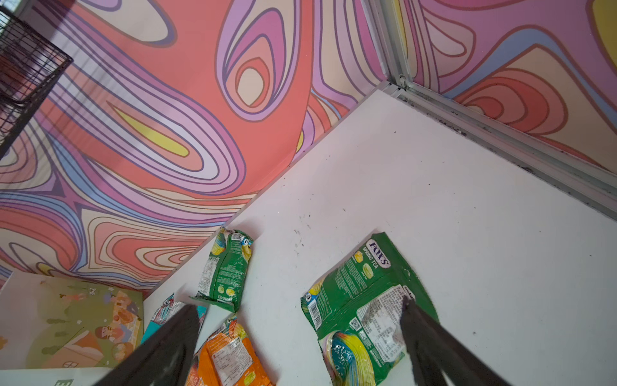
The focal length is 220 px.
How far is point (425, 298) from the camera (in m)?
0.258
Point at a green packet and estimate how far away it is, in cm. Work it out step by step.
Position in the image: (352, 304)
Endpoints: (323, 354), (416, 274)
Size in pixels = √((416 − 323)² + (354 − 274)²) = 123 px
Real size ≈ 15.5 cm
Depth = focal length × real size / size in pixels = 220 × 15.5 / 123 = 27.7 cm
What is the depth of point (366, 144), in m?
0.430
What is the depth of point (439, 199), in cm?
30.7
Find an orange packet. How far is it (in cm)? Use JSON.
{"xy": [226, 363], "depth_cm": 34.1}
